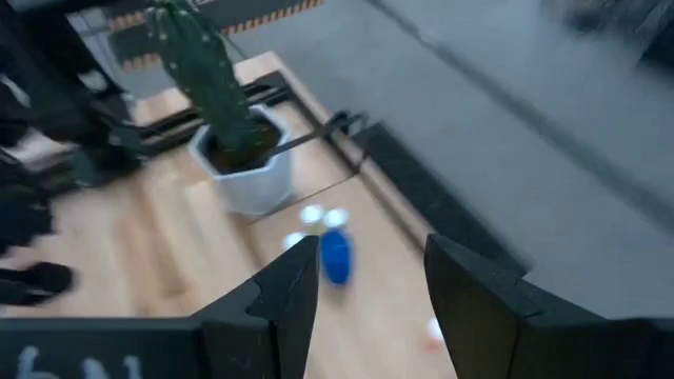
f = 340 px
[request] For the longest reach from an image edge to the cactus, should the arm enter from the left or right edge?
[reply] right
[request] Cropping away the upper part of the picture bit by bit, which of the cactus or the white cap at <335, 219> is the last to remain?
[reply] the white cap
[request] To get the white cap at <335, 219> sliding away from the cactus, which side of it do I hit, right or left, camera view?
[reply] left
